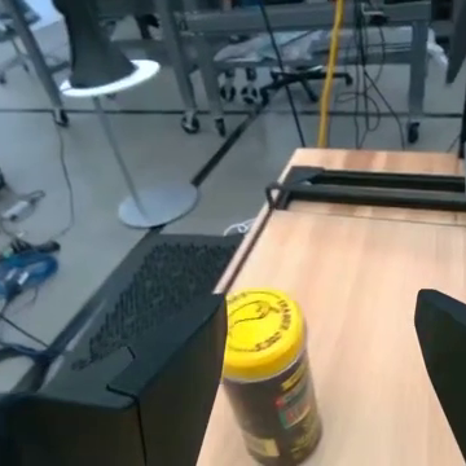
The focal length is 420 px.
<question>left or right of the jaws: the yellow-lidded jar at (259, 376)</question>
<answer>left</answer>
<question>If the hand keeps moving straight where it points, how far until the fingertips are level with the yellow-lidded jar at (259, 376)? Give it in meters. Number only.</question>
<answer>0.056</answer>
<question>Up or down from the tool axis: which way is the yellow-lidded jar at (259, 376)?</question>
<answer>down</answer>
